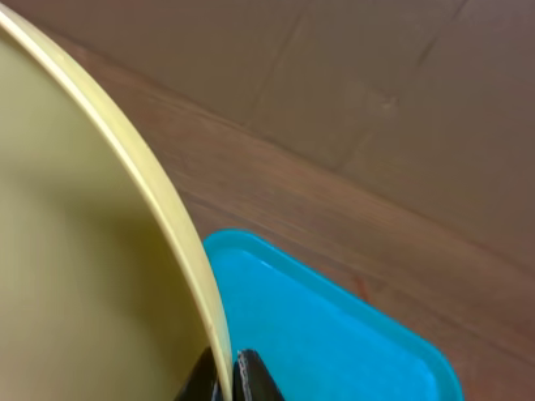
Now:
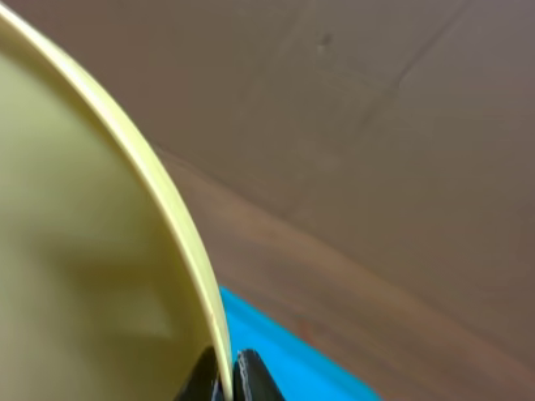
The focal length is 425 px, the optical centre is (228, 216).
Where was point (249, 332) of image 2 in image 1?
[301, 290]
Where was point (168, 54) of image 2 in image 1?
[204, 3]
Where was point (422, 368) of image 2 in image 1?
[491, 326]
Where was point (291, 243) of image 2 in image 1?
[343, 198]
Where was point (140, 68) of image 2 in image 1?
[175, 22]
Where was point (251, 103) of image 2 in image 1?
[294, 50]
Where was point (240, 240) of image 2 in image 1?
[289, 197]
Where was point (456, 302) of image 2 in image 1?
[529, 255]
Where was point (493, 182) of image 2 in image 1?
out of view
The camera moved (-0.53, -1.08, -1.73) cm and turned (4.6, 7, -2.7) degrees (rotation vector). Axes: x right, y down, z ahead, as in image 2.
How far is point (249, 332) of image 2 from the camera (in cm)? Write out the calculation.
Same point in image 1: (301, 290)
Lens distortion: small
With the camera's turn undone = (301, 290) rotated by (-4.6, -7, 2.7) degrees = (245, 327)
Disparity in y = 327 − 332 = -5 px, too small to triangulate
Estimated depth ≈ 46.1 cm
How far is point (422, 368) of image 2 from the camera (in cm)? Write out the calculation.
Same point in image 1: (491, 326)
Lens distortion: small
With the camera's turn undone = (491, 326) rotated by (-4.6, -7, 2.7) degrees = (423, 366)
Disparity in y = 366 − 368 = -2 px, too small to triangulate
Estimated depth ≈ 55.9 cm
